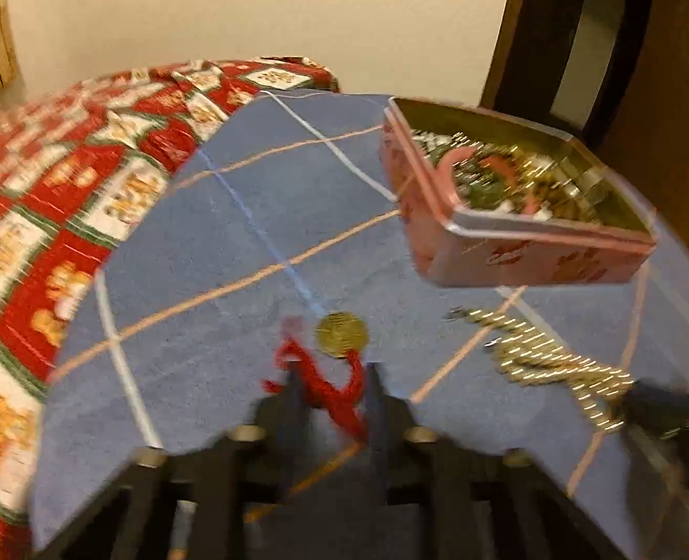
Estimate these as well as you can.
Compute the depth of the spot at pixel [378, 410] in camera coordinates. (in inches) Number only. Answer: 3.7
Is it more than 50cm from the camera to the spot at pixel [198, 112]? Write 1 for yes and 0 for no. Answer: 0
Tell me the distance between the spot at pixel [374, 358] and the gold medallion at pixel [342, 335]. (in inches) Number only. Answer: 0.7
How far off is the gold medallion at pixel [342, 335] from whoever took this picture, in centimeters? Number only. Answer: 13.8
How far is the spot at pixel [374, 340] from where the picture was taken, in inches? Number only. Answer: 5.5
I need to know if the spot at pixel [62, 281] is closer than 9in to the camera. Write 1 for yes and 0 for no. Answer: 1
